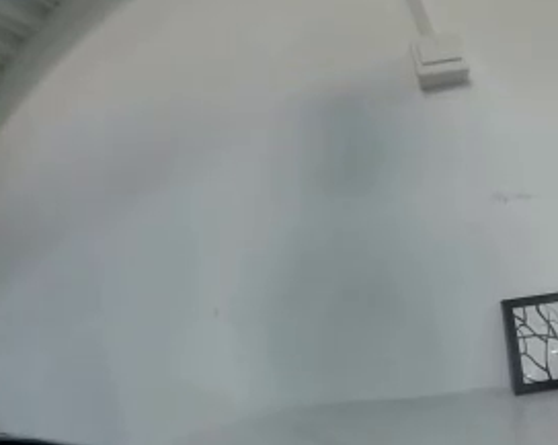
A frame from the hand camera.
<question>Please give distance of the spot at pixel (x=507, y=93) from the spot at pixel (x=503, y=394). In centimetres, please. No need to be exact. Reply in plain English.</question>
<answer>Straight-line distance, the spot at pixel (x=507, y=93) to the spot at pixel (x=503, y=394): 51 cm.</answer>
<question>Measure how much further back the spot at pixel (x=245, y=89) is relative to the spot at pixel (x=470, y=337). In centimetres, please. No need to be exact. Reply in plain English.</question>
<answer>Compared with the spot at pixel (x=470, y=337), the spot at pixel (x=245, y=89) is farther from the lens by 29 cm.</answer>
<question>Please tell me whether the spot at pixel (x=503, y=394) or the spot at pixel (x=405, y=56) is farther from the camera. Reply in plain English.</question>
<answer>Comparing the spot at pixel (x=405, y=56) and the spot at pixel (x=503, y=394), the more distant object is the spot at pixel (x=405, y=56).</answer>
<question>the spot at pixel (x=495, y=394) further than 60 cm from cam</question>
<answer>No</answer>
